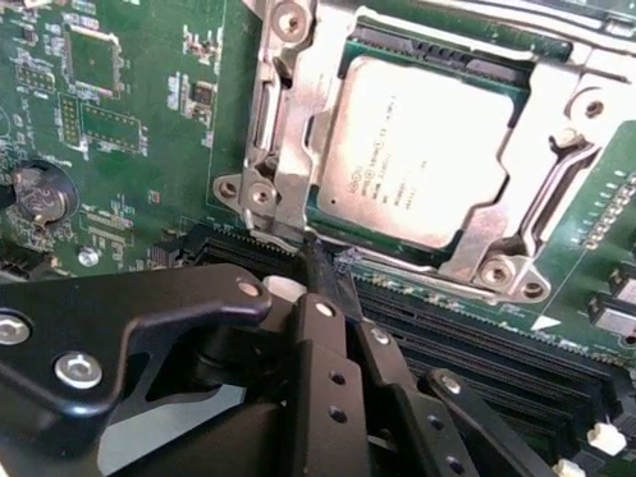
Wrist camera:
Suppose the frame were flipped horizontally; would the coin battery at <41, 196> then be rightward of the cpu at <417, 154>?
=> yes
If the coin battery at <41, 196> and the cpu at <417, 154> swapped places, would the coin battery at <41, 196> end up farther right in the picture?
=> yes
